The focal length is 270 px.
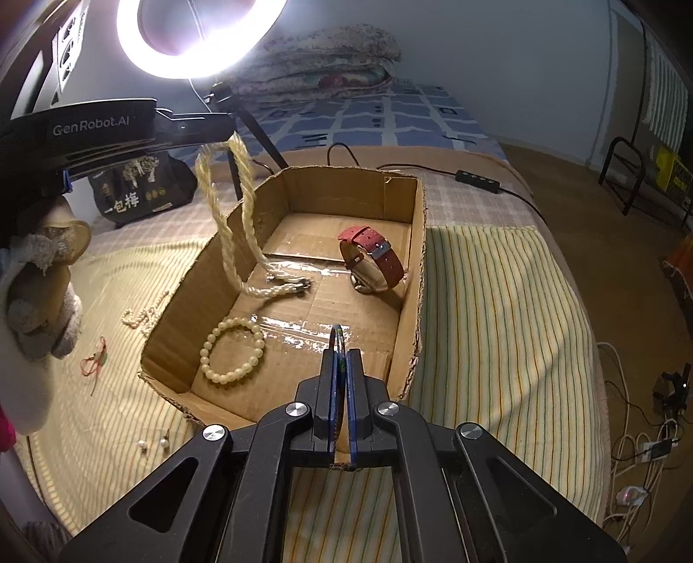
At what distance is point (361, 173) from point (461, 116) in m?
0.67

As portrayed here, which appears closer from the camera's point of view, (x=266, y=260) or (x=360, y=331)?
(x=360, y=331)

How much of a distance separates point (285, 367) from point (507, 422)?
0.18m

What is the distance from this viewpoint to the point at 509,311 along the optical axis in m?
0.20

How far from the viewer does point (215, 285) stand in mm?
223

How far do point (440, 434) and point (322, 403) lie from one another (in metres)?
0.04

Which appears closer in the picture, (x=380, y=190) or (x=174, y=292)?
(x=174, y=292)

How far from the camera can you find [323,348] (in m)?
0.21

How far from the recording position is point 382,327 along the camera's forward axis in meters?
0.21

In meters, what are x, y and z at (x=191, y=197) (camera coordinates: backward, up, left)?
(-0.418, 0.168, 0.276)

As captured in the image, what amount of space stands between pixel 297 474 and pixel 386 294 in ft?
0.54

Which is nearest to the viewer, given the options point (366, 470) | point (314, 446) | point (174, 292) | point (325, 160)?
point (314, 446)

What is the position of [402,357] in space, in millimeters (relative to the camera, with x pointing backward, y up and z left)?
(-157, -42, -38)

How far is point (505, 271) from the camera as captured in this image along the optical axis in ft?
0.75

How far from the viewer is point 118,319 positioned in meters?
0.26

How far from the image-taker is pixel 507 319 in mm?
199

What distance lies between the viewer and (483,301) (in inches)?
8.47

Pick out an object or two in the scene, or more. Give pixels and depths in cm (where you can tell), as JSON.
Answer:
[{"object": "cream bead bracelet", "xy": [232, 355]}, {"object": "red-strapped watch", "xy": [373, 256], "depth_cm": 19.1}, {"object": "loose pearl strand", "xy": [143, 314]}, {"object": "long pearl necklace", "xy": [230, 243]}, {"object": "thin dark ring-shaped bangle", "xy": [337, 336]}, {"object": "open cardboard box", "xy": [416, 243]}]
